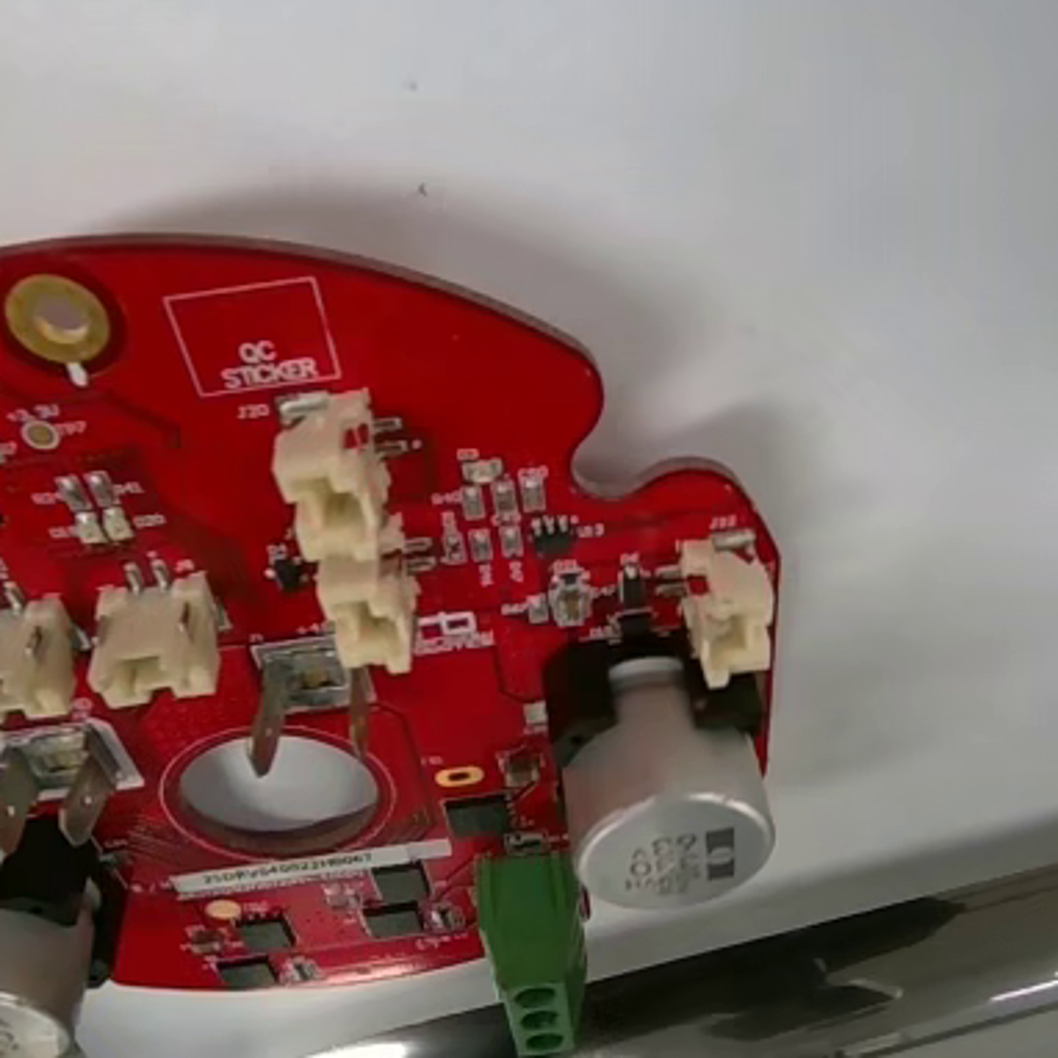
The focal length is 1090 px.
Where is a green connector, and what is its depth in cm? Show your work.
Location: (530, 923)
Opposite edges: (522, 857), (547, 1052)
Size in pixels = sqrt((547 - 522)**2 + (1052 - 857)**2) = 197 px
True size ~ 2.1 cm
Depth = focal length * true size / size in pixels = 1090 * 2.1 / 197 = 11.6 cm
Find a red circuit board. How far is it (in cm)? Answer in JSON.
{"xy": [184, 408], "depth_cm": 7.1}
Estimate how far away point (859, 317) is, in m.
0.087
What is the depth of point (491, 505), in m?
0.079
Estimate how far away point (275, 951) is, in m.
0.119
